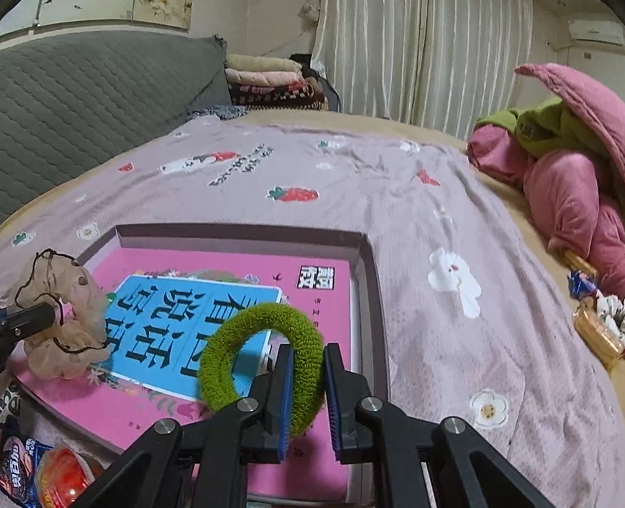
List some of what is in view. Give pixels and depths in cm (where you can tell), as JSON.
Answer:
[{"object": "beige scrunchie", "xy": [66, 318]}, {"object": "tray", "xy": [368, 274], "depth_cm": 22.0}, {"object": "green ring", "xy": [225, 349]}]

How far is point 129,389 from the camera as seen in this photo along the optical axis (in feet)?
0.433

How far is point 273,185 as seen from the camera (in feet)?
1.418

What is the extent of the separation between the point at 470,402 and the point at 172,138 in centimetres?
93.9

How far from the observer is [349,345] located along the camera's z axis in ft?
0.578

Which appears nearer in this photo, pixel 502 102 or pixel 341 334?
pixel 341 334

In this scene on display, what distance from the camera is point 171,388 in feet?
0.457

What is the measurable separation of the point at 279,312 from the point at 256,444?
7.5 cm

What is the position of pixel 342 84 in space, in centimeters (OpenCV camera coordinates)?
(28.0, -163.1, 221.3)

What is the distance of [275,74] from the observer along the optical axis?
1517mm

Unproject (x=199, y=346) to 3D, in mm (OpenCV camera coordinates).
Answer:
(-80, 64, 170)

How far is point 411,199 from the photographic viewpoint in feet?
1.361

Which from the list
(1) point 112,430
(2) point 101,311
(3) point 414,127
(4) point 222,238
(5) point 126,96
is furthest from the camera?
(3) point 414,127

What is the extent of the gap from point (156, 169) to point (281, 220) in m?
0.354

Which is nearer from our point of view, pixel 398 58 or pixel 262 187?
pixel 262 187

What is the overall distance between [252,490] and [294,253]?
212mm

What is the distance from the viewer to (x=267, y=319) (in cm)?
13.0

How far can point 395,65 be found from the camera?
2.002m
